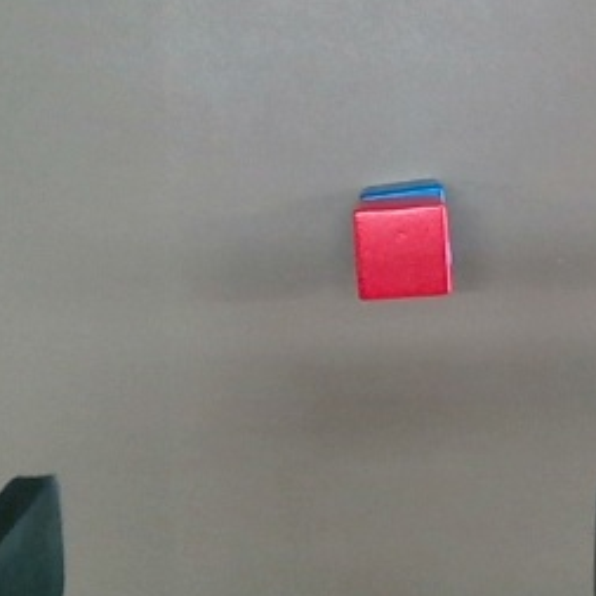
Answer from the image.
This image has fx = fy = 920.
What distance is the small matte red block from the camera at? Use inches. Roughly is fine. Format: JSON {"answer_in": 19}
the small matte red block how wide
Use inches. Roughly is fine. Format: JSON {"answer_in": 2}
